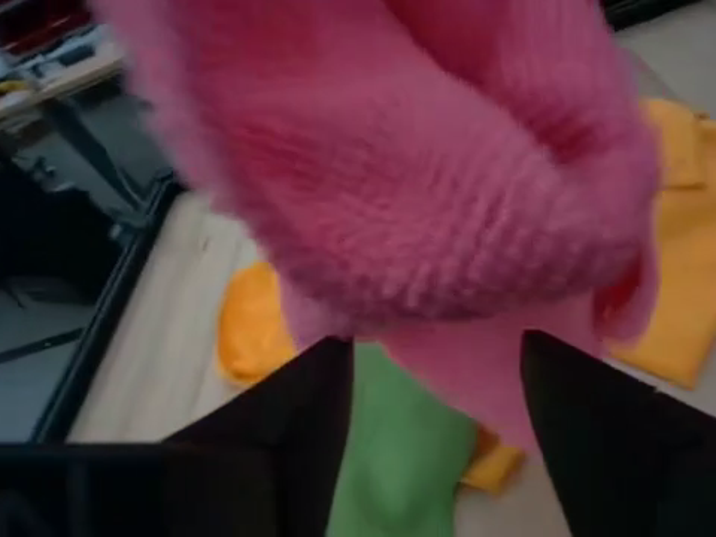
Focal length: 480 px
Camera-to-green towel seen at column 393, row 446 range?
261 mm
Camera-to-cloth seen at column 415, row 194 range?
97 mm
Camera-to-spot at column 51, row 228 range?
2104 mm
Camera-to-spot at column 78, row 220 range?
2217 mm
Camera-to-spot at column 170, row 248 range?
575 mm
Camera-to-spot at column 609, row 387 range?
72 mm
